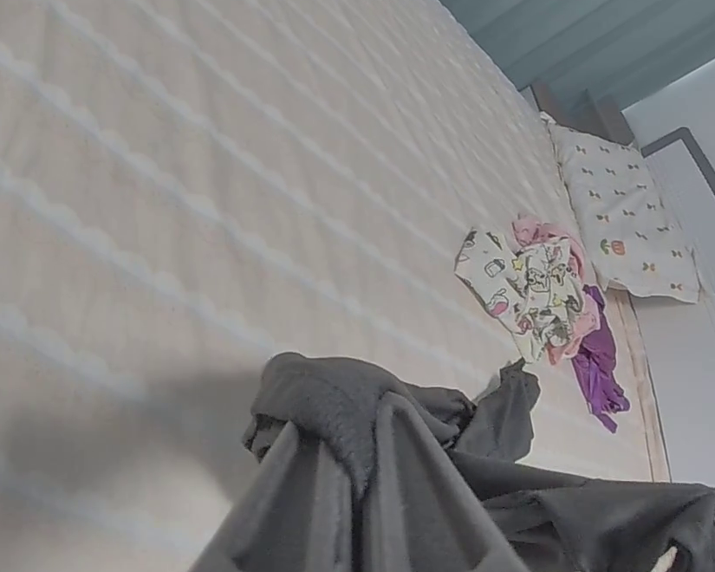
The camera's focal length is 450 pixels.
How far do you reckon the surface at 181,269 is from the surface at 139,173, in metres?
Estimated: 0.081 metres.
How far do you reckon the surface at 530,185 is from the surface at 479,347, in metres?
Estimated: 0.604 metres.
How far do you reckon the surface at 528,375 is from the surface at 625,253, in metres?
Estimated: 0.730 metres.
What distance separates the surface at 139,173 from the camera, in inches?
Somewhere near 12.4 inches.
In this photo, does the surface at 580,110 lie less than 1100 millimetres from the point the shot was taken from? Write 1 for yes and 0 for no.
0
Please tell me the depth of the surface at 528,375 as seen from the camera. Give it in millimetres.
664 millimetres or so.
